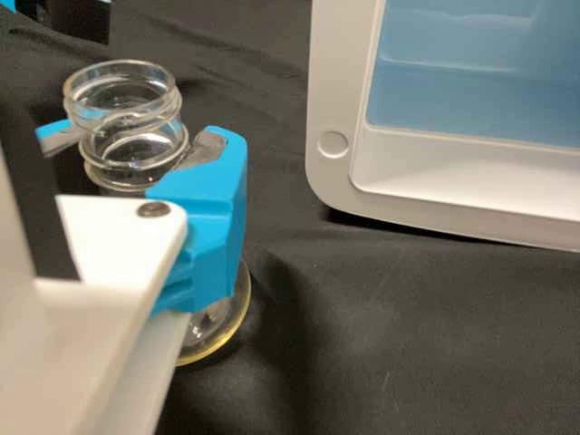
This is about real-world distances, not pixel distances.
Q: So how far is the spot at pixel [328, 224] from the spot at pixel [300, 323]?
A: 0.084 metres
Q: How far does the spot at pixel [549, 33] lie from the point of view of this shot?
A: 0.338 metres
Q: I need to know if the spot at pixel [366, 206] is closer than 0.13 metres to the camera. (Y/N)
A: N
